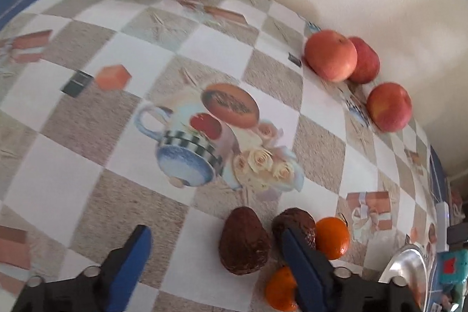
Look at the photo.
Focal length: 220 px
[INFO] the wrinkled dark brown fruit at pixel column 243, row 243 span across: 3.0 cm
[INFO] the orange at pixel column 332, row 232 camera distance: 13.7 cm
